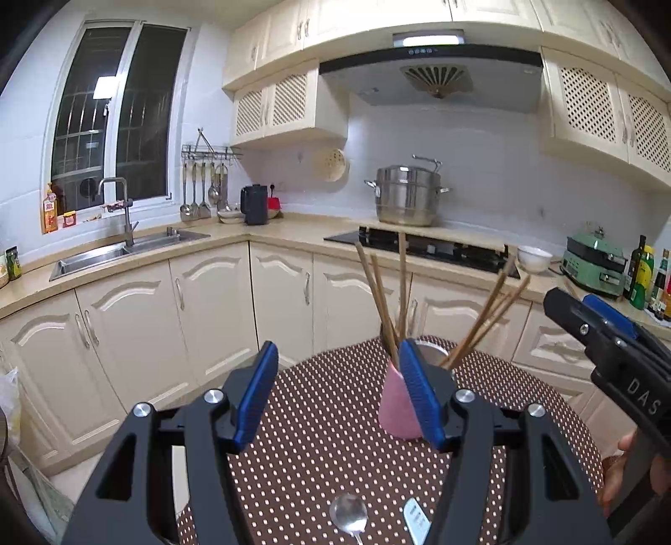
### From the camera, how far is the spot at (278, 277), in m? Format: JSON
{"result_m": 1.163}

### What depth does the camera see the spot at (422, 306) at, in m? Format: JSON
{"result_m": 0.820}

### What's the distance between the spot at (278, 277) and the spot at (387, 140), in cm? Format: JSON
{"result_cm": 94.6}

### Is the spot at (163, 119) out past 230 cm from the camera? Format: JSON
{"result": false}

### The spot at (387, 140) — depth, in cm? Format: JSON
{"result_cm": 126.8}

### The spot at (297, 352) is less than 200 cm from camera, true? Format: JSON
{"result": true}

